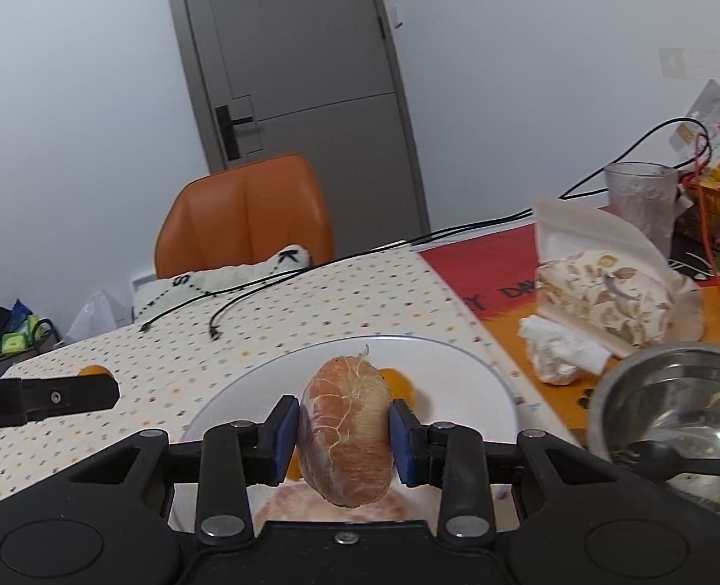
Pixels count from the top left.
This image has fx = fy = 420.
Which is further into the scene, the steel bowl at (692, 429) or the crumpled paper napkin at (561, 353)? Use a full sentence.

Of the steel bowl at (692, 429) and the crumpled paper napkin at (561, 353), the camera is farther from the crumpled paper napkin.

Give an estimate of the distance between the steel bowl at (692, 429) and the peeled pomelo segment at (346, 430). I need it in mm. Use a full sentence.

A string stretched from the steel bowl at (692, 429) to the peeled pomelo segment at (346, 430) would measure 212 millimetres.

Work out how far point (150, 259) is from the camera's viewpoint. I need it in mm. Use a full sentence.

From where the picture was taken, point (150, 259) is about 1683 millimetres away.

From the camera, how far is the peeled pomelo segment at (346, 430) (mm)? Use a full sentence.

From the lens, the peeled pomelo segment at (346, 430) is about 116 millimetres away.

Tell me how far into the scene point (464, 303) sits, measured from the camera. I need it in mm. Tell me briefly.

Looking through the camera, point (464, 303) is about 425 millimetres away.

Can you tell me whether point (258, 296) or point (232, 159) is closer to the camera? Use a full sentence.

The nearer to the camera, of point (258, 296) and point (232, 159), is point (258, 296).

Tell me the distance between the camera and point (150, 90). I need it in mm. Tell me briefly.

Along the camera's viewing axis, point (150, 90) is 1439 millimetres out.

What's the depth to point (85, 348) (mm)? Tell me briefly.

Point (85, 348) lies at roughly 527 millimetres from the camera.

